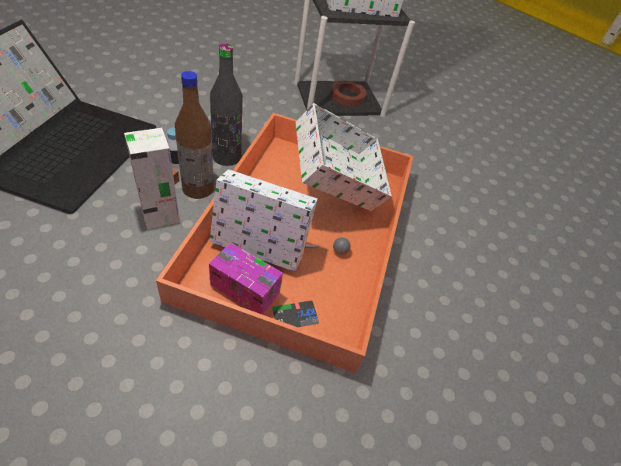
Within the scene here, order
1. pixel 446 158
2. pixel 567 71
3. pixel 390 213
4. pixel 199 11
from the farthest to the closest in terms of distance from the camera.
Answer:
pixel 567 71 > pixel 199 11 > pixel 446 158 > pixel 390 213

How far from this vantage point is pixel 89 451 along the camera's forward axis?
2.136ft

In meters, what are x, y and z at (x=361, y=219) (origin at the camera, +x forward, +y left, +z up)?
(1.051, -0.126, 0.034)

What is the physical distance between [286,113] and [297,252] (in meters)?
0.598

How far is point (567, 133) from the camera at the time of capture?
146.3 centimetres

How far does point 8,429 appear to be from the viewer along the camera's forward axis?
0.654m

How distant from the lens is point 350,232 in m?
1.017

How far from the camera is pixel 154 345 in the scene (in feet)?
2.537

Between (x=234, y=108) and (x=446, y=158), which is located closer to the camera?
(x=234, y=108)

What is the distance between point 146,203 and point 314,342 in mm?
452

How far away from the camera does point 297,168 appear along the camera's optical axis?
3.743 feet

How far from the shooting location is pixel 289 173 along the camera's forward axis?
112.2 cm

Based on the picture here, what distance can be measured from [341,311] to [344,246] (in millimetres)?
149

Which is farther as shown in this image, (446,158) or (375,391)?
(446,158)

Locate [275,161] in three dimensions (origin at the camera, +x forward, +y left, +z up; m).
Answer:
(1.144, 0.095, 0.192)

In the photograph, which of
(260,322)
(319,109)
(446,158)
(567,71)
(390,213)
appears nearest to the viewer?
(260,322)

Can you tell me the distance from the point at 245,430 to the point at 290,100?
0.992m

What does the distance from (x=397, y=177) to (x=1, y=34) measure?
3.397ft

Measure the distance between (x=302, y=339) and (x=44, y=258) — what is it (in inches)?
21.65

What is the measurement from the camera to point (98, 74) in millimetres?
1295

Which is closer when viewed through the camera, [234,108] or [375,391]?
[375,391]

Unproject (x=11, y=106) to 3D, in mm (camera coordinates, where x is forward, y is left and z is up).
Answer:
(1018, 719, 303)

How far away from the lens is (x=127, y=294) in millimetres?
831
